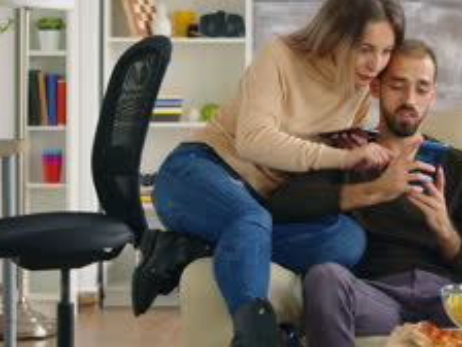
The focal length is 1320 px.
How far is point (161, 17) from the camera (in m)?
6.20
